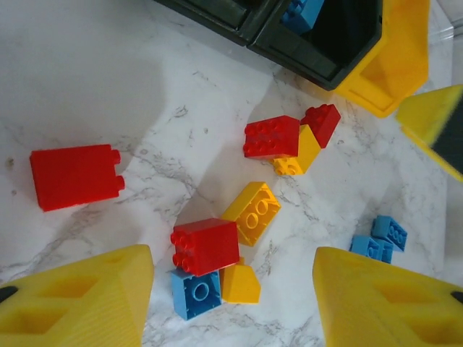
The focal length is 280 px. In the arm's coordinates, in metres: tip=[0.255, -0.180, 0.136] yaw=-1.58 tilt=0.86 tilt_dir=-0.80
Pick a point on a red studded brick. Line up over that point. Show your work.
Red studded brick: at (206, 246)
Where the gripper would land: (116, 221)
Offset right in the image ≈ 0.052 m
Offset up in the image ≈ -0.018 m
Image right, in the arm's axes = (cos(yaw), sin(yaw)) = (cos(-1.58), sin(-1.58)) = (-0.009, -1.000)
Image up, in the arm's axes = (-sin(yaw), cos(yaw)) = (1.000, -0.009)
Move = offset right * image right + offset up * image up = 0.052 * (-0.009, -1.000) + (-0.018) * (1.000, -0.009) = (-0.018, -0.052) m
New position = tip + move = (0.255, -0.180) + (-0.018, -0.052) = (0.237, -0.232) m
Length of the move = sqrt((-0.018)^2 + (-0.052)^2) = 0.055 m
Lined up to begin with (within 0.02 m)? 0.055 >= 0.02, so no
